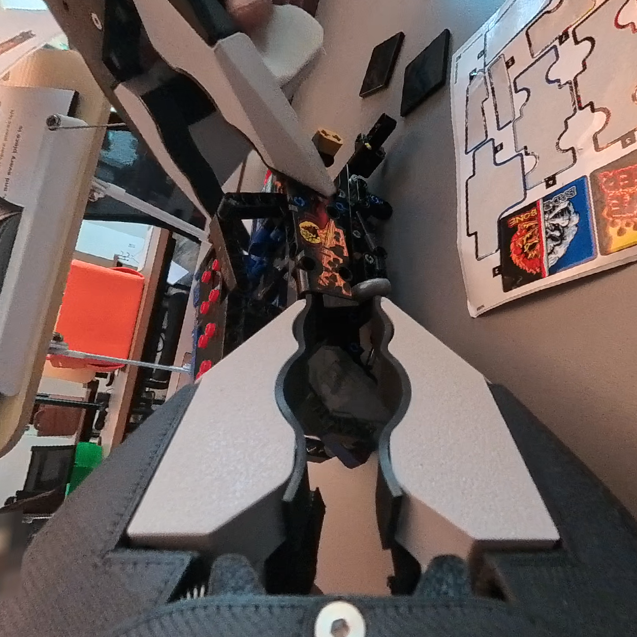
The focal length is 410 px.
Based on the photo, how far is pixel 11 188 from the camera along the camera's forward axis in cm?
34.8

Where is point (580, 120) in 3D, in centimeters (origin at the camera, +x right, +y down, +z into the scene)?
(9.0, -6.7, 13.9)

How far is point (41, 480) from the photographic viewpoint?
3306 millimetres

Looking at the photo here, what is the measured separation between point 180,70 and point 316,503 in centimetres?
21.0

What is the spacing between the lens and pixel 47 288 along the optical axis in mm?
328

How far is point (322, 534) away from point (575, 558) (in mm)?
177

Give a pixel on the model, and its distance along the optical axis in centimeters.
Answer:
(325,244), 16.7 centimeters

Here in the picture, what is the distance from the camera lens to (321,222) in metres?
0.174

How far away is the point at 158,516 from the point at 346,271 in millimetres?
119

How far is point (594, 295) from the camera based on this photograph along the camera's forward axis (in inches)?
4.75

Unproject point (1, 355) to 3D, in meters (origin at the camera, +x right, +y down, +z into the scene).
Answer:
(-0.222, 0.028, 0.305)

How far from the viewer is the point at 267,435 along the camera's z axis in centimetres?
8.1

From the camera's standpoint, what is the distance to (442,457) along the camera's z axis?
73mm

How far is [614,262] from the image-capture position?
0.116m
